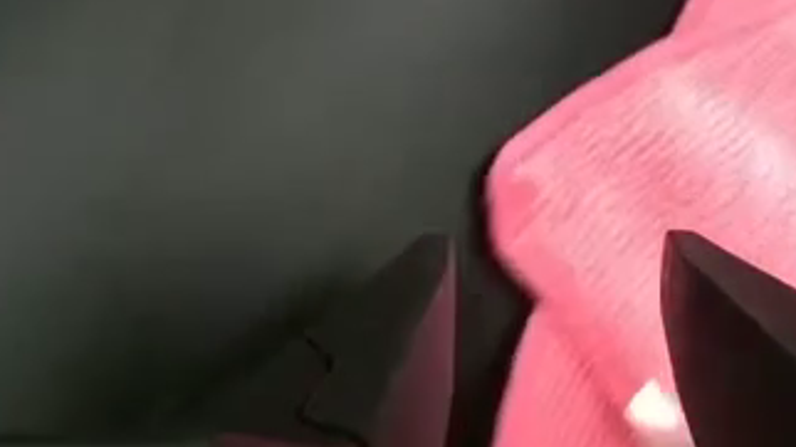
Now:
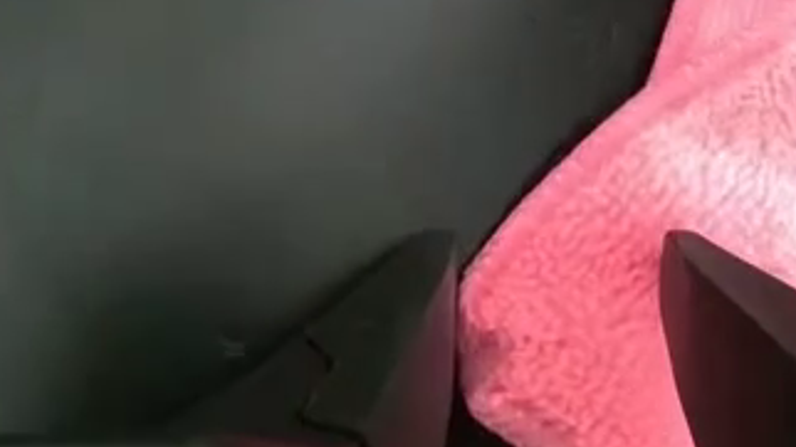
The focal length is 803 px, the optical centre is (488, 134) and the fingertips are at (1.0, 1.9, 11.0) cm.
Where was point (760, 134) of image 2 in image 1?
[746, 92]
